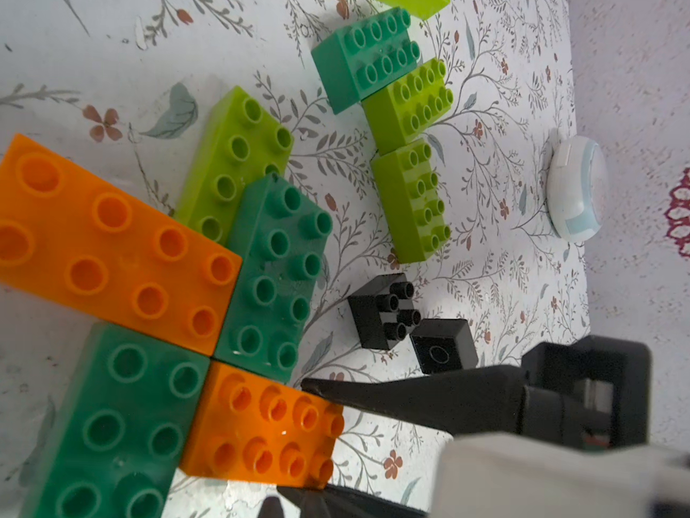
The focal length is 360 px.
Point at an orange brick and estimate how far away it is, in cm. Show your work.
Position in the image: (61, 238)
Endpoints: (81, 310), (134, 199)
Size in pixels = √((134 - 81)² + (310 - 199)²) = 123 px
Real size ≈ 3.0 cm
Distance from the camera = focal length × real size / size in pixels = 360 × 3.0 / 123 = 8.8 cm
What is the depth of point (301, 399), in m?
0.132
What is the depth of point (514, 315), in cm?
33.9
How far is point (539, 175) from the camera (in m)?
0.390
